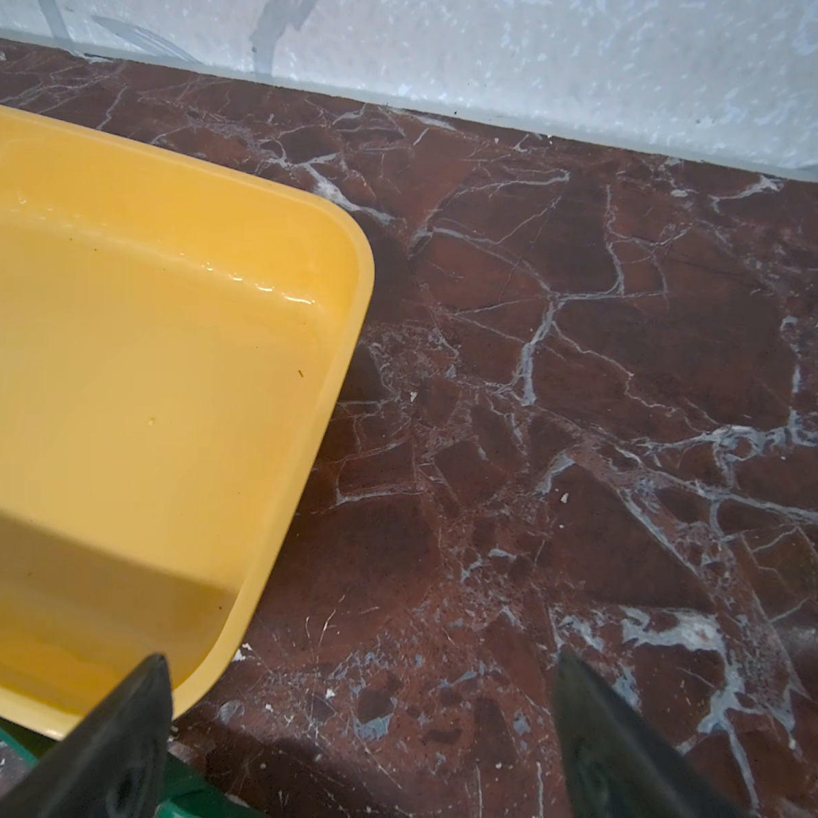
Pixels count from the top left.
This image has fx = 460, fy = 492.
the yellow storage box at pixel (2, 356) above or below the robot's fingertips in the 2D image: above
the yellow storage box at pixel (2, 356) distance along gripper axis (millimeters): 209
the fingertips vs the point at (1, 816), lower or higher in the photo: higher
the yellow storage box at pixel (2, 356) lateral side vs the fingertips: left
